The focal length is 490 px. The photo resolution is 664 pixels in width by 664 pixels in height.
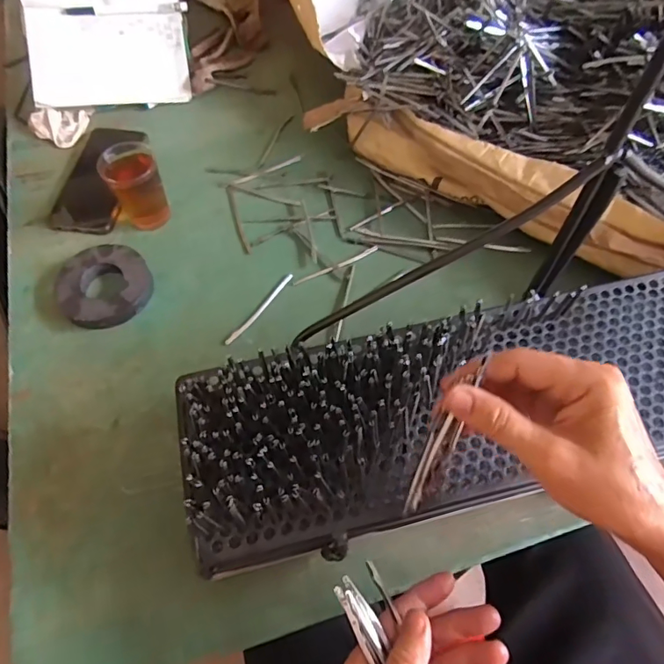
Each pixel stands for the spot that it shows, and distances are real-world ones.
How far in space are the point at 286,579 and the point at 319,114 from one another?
51.8 centimetres

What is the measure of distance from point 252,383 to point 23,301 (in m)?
0.332

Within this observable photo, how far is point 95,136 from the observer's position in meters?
0.636

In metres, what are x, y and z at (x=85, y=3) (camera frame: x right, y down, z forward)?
(-0.334, -0.446, 0.664)

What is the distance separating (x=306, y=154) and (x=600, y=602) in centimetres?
57.7

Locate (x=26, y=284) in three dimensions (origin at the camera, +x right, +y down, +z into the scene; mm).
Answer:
(-332, -52, 533)

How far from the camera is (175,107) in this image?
2.196 feet

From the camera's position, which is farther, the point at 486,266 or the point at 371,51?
the point at 371,51

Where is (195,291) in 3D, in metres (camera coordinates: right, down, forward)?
(-0.148, -0.044, 0.531)

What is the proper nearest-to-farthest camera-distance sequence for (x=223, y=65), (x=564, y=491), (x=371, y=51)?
(x=564, y=491), (x=371, y=51), (x=223, y=65)

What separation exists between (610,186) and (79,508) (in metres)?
0.479

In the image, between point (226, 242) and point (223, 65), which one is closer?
point (226, 242)

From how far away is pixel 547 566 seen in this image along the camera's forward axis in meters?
0.450

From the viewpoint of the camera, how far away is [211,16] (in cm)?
76.2

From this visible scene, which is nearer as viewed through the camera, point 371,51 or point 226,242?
point 226,242

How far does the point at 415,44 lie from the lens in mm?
580

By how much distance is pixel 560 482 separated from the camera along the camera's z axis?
0.794ft

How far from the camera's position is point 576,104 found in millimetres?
502

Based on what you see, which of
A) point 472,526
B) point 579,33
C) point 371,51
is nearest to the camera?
point 472,526

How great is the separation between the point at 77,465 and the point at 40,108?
483 mm

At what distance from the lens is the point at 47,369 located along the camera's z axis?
0.484 meters

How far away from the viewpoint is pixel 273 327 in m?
0.510

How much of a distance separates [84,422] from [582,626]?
0.481m
